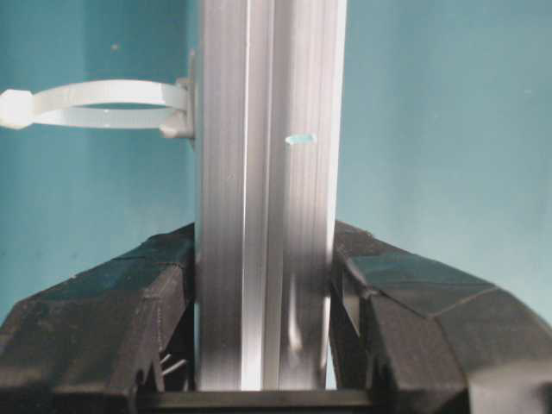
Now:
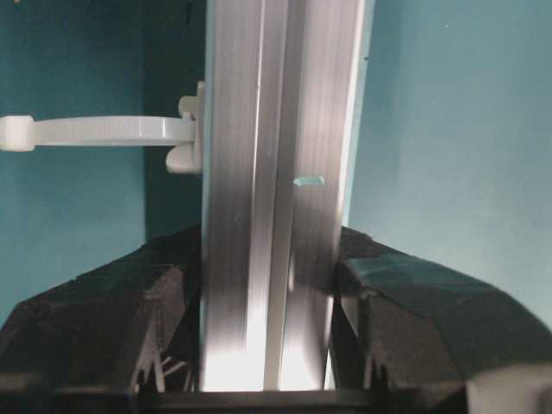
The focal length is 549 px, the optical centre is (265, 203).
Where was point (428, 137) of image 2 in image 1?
[356, 82]
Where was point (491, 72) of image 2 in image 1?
[388, 45]
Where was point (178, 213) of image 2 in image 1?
hidden
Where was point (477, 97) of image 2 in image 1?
[382, 60]
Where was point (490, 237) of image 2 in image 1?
[395, 141]
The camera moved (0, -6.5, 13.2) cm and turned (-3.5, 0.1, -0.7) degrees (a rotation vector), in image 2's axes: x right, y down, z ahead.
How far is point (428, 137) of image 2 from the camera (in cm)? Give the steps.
Same point in image 1: (356, 82)
Lens distortion: small
Corrected for the turn = (356, 82) rotated by (3.5, -0.1, 0.7) degrees = (358, 47)
Parallax in y = 47 - 137 = -90 px
Pixels from centre = 47 - 203 = -156 px
Depth = (focal length * move down - pixels from centre * move ahead) / parallax = (549 * (-6.5) - (-156) * 13.2) / (-90) = (-3568.5 - (-2059.2)) / (-90) = -1509.3 / (-90) = 16.8 cm
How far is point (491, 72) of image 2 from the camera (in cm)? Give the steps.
Same point in image 1: (388, 45)
Lens distortion: small
Corrected for the turn = (388, 45) rotated by (3.5, -0.1, 0.7) degrees = (392, 10)
Parallax in x = 392 - 491 = -99 px
Pixels from centre = 392 - 265 = 127 px
Depth = (focal length * move right - pixels from centre * move ahead) / parallax = (549 * 0 - 127 * 13.2) / (-99) = (0 - 1676.4) / (-99) = -1676.4 / (-99) = 16.9 cm
